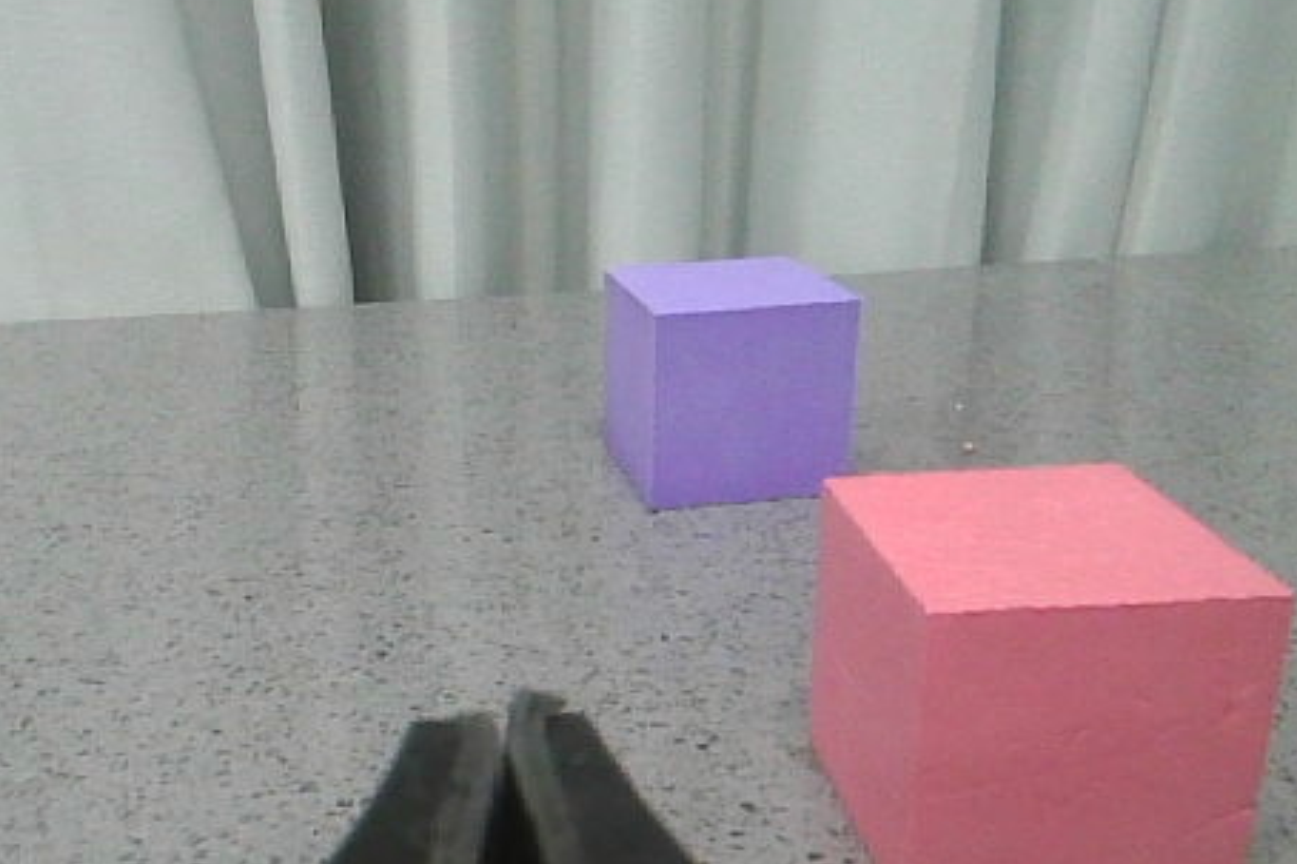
Width across the purple cube at (728,377), please.
Options: 51 millimetres | 122 millimetres | 79 millimetres | 188 millimetres
79 millimetres
Could you tell me how far apart the pink-red cube at (1041,685) and the purple cube at (728,377) really are?
Options: 1227 millimetres | 185 millimetres | 347 millimetres | 653 millimetres
185 millimetres
